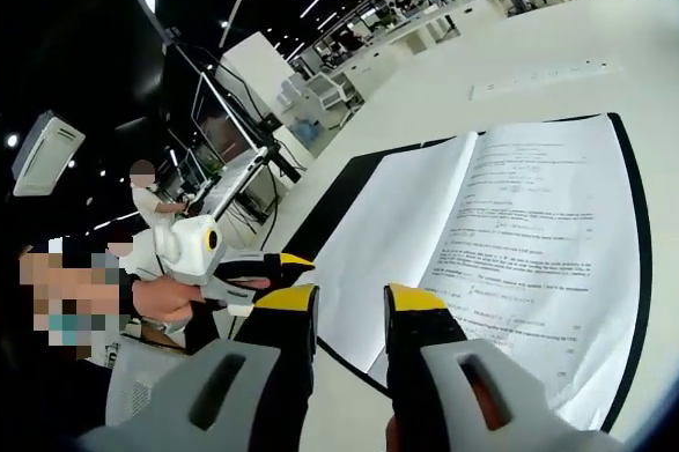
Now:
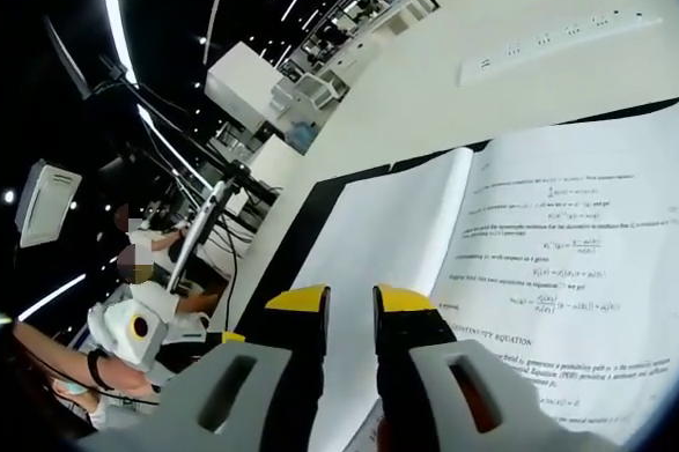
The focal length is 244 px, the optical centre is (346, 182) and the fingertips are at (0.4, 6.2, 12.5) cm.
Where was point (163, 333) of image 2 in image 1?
[223, 251]
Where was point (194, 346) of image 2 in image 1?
[251, 264]
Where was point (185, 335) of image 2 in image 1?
[242, 255]
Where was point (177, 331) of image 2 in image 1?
[233, 252]
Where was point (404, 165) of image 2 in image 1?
[430, 144]
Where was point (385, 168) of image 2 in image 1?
[417, 146]
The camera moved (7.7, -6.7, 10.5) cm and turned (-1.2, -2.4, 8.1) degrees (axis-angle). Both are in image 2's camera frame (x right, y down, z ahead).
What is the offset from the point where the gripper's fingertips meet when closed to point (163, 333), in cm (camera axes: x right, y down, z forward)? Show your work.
Match in image 1: (223, 251)
Lens distortion: too large to triangulate
Estimated depth ~ 18.2 cm
Right of the camera ~ -21.3 cm
Down from the camera ~ 17.7 cm
From the fingertips = (right, down, depth) - fingertips = (-21.3, 17.7, 18.2) - (0.4, 6.2, 12.5) = (-21.7, 11.5, 5.7) cm
Between the fingers? no
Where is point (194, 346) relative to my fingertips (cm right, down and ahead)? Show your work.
Match in image 1: (251, 264)
Lens distortion: too large to triangulate
Estimated depth ~ 19.5 cm
Right of the camera ~ -17.7 cm
Down from the camera ~ 19.2 cm
From the fingertips = (right, down, depth) - fingertips = (-17.7, 19.2, 19.5) - (0.4, 6.2, 12.5) = (-18.1, 13.0, 7.0) cm
Between the fingers? no
